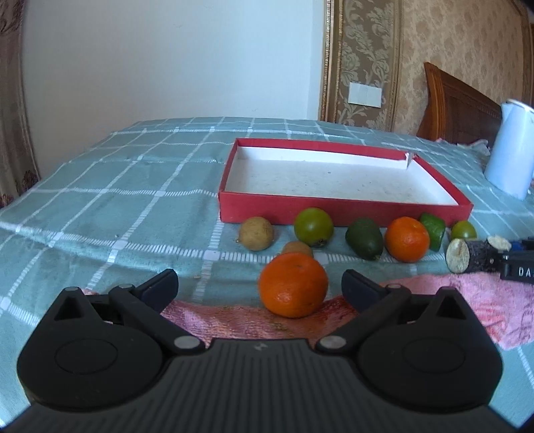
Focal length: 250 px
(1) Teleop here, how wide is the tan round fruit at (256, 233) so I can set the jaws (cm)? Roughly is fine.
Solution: 3 cm
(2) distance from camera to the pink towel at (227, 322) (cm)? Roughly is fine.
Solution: 13 cm
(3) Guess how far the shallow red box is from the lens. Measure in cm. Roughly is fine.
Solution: 32 cm
